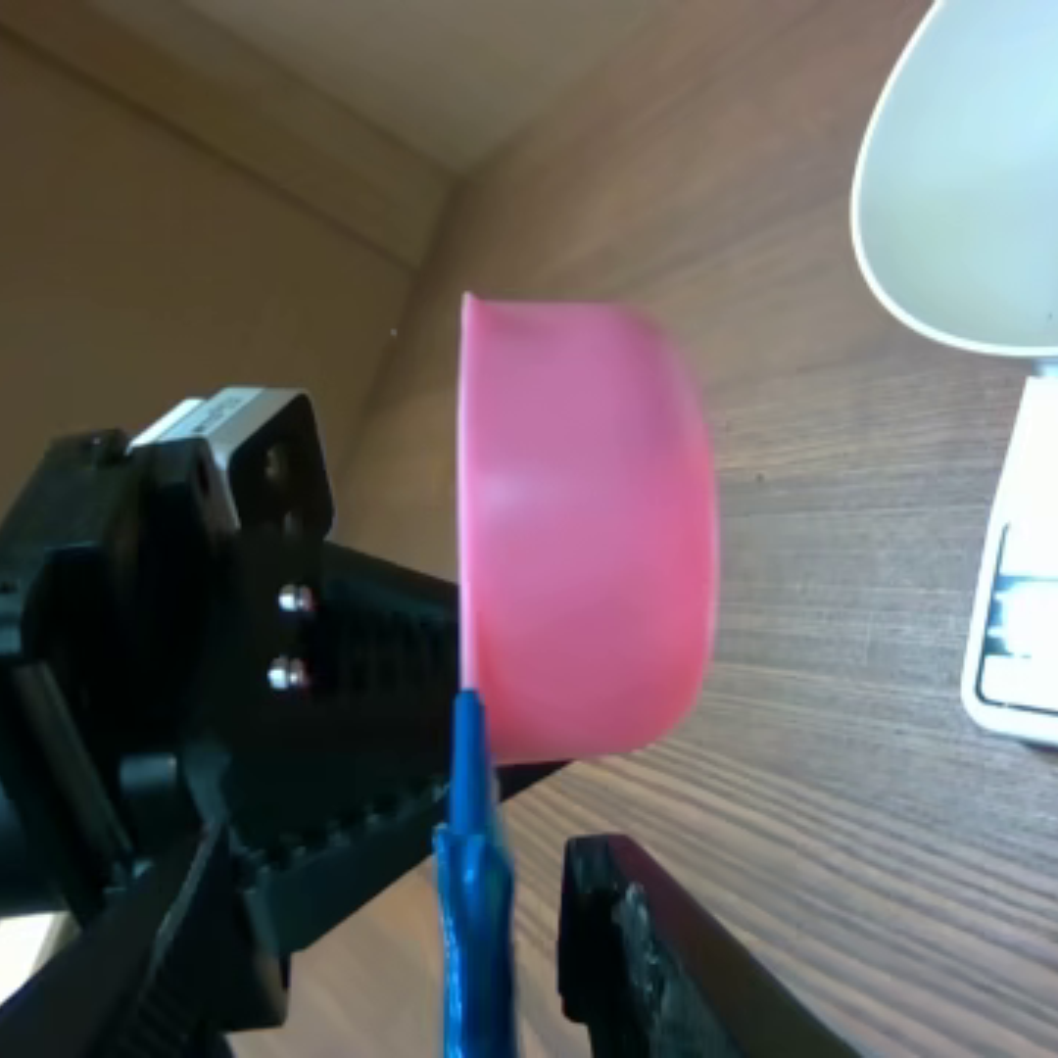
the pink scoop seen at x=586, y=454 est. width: 3.4 centimeters
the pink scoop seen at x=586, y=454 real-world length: 6.5 centimeters
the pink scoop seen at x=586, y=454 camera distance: 12.3 centimeters
